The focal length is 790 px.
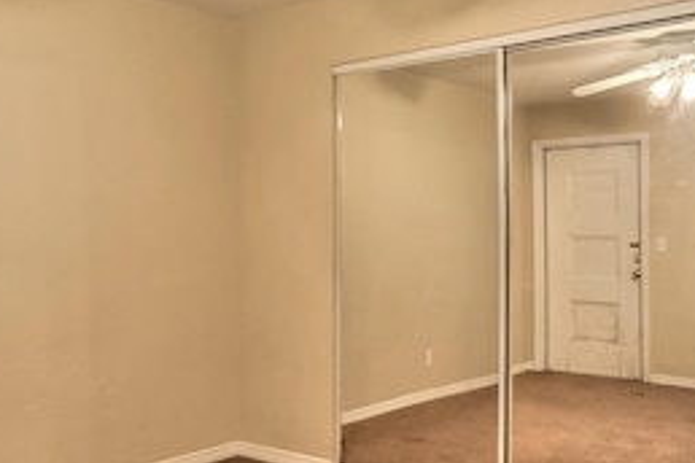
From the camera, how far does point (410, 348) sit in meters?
4.24

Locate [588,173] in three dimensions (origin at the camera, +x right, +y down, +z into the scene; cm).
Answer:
(114, -27, 372)

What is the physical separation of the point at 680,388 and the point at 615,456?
1.43 feet

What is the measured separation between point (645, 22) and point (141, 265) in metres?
2.58

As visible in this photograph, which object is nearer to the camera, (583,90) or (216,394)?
(583,90)

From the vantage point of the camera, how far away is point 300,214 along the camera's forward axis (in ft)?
14.0

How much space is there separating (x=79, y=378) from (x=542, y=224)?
2338 mm

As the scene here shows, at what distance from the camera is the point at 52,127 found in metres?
3.60

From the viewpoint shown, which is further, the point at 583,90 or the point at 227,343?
the point at 227,343

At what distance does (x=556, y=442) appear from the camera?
377cm

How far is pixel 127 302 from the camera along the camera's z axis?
3916 millimetres

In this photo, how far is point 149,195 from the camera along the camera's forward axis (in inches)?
158

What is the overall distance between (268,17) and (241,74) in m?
0.36

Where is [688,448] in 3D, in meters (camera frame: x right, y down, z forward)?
(1.45, 0.92, 3.33)

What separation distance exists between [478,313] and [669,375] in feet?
2.96

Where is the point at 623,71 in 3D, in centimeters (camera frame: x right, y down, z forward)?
(121, -70, 345)

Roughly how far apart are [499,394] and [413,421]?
25.4 inches

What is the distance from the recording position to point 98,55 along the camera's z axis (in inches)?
149

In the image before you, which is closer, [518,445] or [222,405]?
[518,445]

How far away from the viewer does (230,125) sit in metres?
4.46

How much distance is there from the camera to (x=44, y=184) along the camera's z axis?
3.57 m
